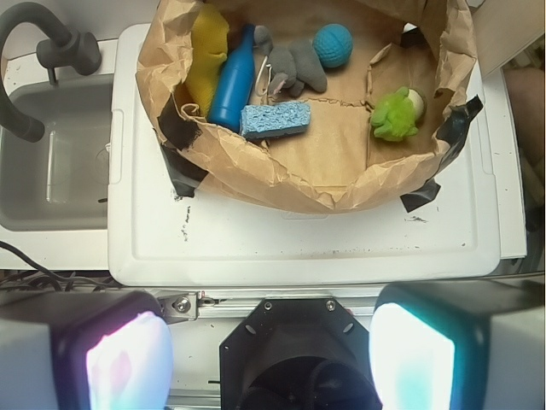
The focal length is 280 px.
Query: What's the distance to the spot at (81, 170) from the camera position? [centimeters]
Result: The distance from the camera to the spot at (81, 170) is 32.0 cm.
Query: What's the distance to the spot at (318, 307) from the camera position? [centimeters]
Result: The distance from the camera to the spot at (318, 307) is 26.8 cm.
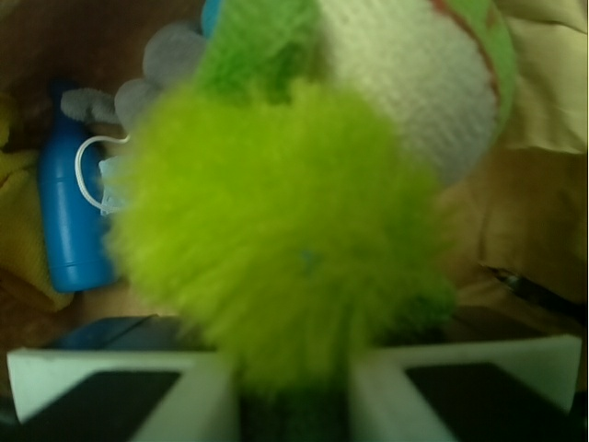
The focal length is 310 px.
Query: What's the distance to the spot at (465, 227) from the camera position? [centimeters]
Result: The distance from the camera to the spot at (465, 227) is 15.4 cm.
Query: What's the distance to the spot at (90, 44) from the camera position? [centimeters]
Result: The distance from the camera to the spot at (90, 44) is 14.8 cm.
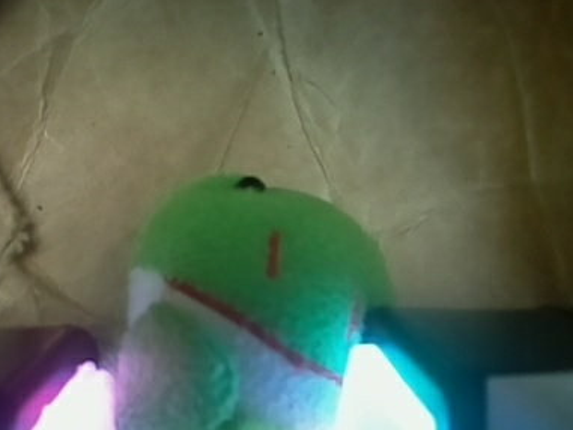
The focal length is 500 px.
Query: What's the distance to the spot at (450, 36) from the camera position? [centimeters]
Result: The distance from the camera to the spot at (450, 36) is 8.0 cm.
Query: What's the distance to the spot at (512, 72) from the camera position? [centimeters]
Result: The distance from the camera to the spot at (512, 72) is 8.0 cm.
